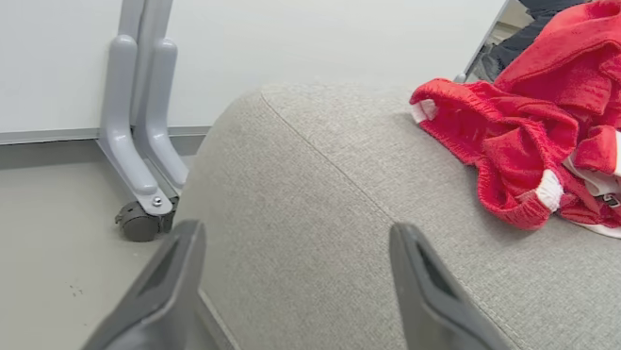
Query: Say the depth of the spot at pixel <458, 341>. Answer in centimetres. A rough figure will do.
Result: 7 cm
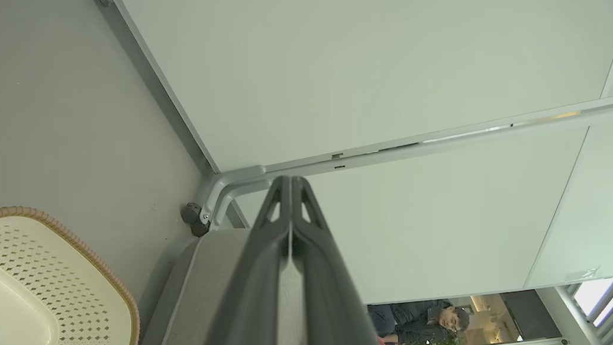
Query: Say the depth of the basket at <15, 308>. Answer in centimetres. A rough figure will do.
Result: 38 cm
